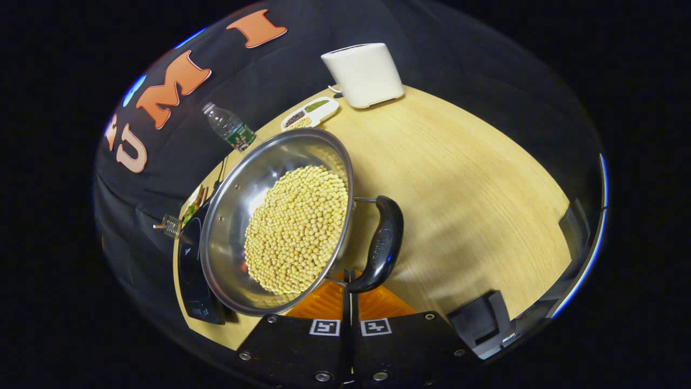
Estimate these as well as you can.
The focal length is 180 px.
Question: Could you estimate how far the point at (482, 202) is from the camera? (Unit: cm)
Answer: 13.9 cm.

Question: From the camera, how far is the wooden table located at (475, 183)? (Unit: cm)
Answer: 15.1 cm.

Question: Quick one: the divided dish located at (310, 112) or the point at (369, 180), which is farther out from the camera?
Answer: The divided dish located at (310, 112).

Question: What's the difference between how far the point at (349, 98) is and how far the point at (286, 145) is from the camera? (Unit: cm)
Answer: 5.0 cm.

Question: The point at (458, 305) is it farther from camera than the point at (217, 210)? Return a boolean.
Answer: False

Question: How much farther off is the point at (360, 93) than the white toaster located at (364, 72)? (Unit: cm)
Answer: 3.9 cm.

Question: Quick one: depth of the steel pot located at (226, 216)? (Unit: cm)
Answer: 24.2 cm.

